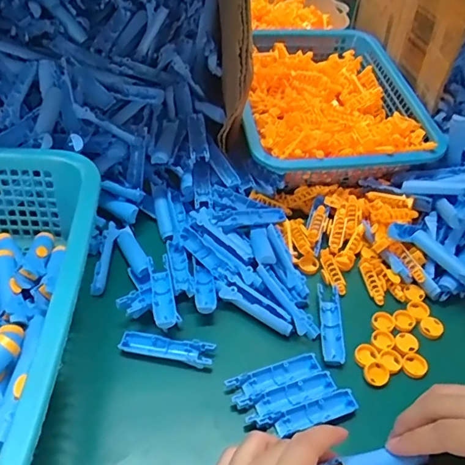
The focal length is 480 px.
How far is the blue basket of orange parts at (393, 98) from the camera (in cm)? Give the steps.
Endpoints: (246, 136), (447, 137)
Real size ≈ 25.4 cm
Apparent size = sqrt((447 - 246)^2 + (137 - 136)^2) = 201 px
Depth = focal length * real size / apparent size = 480 * 25.4 / 201 = 60.7 cm
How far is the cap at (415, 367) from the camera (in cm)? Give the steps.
Endpoints: (401, 366), (428, 366)
Real size ≈ 2.2 cm
Apparent size = 428 - 401 = 27 px
Depth = focal length * real size / apparent size = 480 * 2.2 / 27 = 39.1 cm
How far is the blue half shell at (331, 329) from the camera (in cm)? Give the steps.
Endpoints: (320, 282), (329, 365)
Real size ≈ 7.4 cm
Apparent size = sqrt((329 - 320)^2 + (365 - 282)^2) = 83 px
Depth = focal length * real size / apparent size = 480 * 7.4 / 83 = 42.8 cm
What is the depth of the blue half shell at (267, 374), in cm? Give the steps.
Endpoints: (227, 390), (317, 360)
Real size ≈ 7.7 cm
Apparent size = sqrt((317 - 227)^2 + (390 - 360)^2) = 95 px
Depth = focal length * real size / apparent size = 480 * 7.7 / 95 = 38.9 cm
